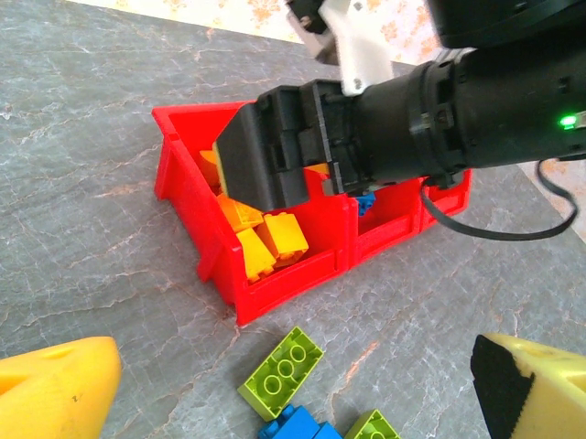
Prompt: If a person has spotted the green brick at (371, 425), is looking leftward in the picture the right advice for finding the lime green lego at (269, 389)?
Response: Yes

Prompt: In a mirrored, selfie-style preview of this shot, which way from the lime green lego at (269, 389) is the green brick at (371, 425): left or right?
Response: Left

